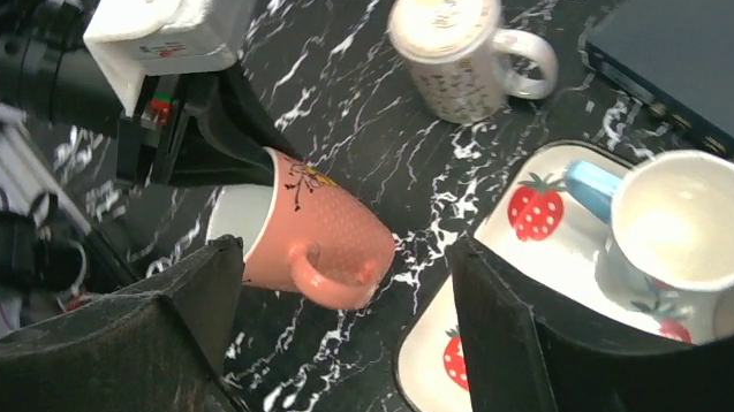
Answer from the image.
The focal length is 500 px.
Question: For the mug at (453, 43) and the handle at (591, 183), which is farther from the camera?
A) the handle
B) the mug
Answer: B)

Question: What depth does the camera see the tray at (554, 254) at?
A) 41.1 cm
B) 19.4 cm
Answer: A)

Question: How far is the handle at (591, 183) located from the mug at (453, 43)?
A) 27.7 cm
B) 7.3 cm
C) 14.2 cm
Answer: C)

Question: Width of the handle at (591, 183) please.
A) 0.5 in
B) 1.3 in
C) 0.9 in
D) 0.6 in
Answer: B)

